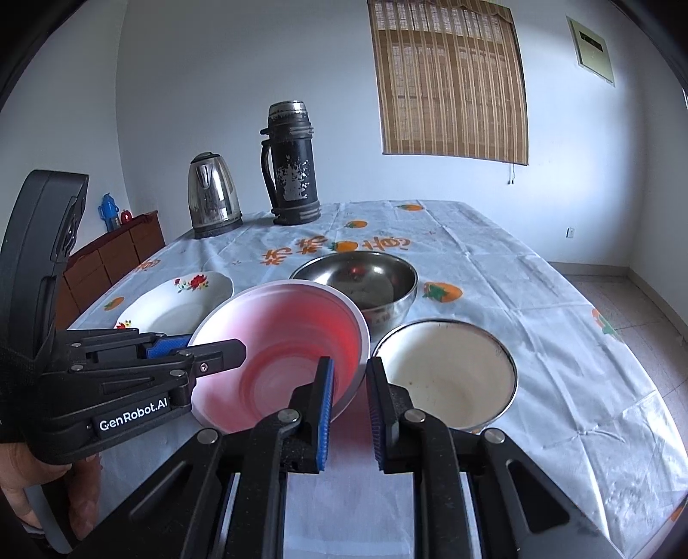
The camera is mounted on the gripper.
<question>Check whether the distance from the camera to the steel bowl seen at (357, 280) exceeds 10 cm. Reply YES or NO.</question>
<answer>YES</answer>
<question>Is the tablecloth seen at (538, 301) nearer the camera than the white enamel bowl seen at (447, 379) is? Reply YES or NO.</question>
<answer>NO</answer>
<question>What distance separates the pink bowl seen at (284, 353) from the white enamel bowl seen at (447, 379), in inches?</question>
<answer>5.4 in</answer>
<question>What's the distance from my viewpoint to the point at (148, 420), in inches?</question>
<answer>2.7 in</answer>
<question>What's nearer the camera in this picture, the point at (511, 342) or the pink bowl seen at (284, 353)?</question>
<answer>the pink bowl seen at (284, 353)</answer>
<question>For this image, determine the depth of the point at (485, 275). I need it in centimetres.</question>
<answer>36.5 cm</answer>
